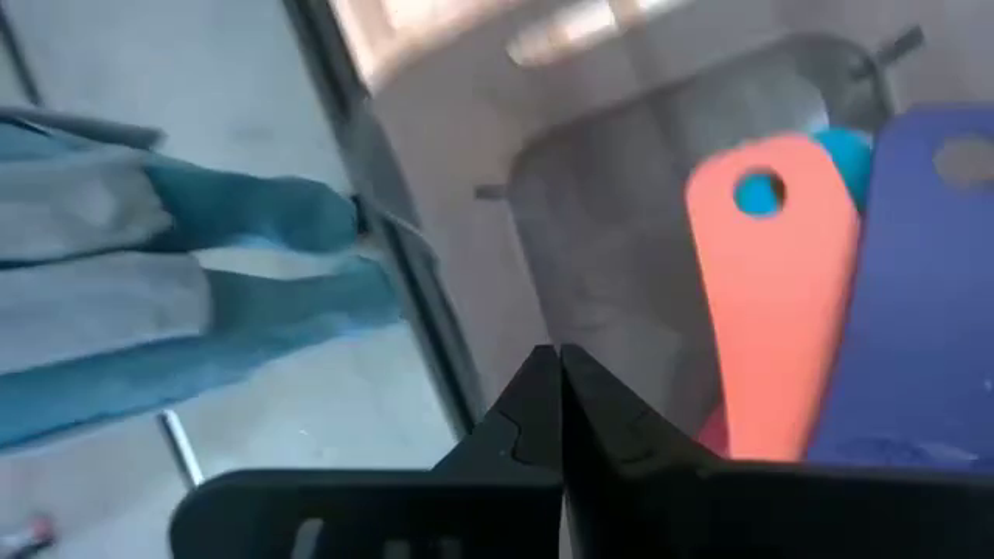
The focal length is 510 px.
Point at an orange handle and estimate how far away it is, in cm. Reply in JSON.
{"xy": [772, 295], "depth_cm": 10.3}
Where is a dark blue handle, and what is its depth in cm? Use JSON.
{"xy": [924, 266], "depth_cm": 9.1}
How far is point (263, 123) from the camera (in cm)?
118.2
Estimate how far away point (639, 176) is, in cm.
17.5
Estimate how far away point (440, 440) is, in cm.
112.1
